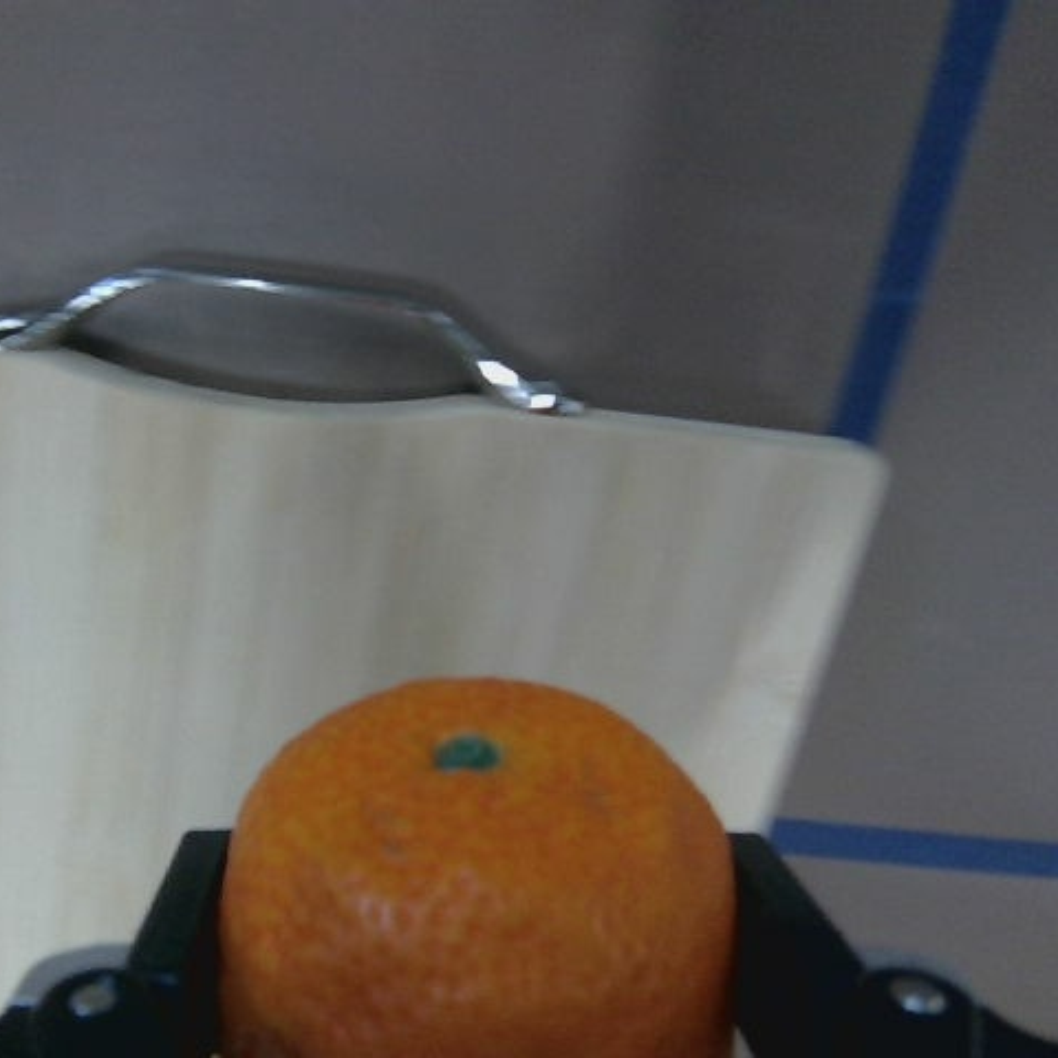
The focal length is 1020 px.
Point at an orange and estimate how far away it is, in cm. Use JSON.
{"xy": [477, 869], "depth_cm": 12.7}
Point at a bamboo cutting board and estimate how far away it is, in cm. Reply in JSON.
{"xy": [7, 607], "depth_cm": 21.3}
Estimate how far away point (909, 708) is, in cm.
22.5
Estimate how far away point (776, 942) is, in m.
0.129
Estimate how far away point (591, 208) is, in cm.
19.1
